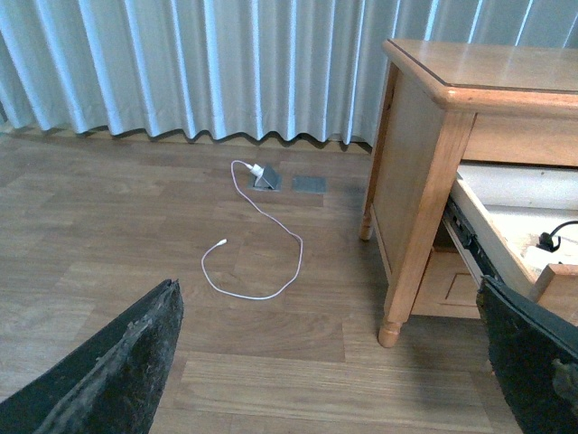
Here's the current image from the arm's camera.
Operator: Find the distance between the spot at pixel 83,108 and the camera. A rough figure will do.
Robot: Maybe 153 centimeters.
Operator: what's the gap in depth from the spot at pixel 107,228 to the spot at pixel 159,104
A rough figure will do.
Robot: Something like 47 centimeters.
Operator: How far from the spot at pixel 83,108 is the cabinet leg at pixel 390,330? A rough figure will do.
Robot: Roughly 153 centimeters in a straight line.
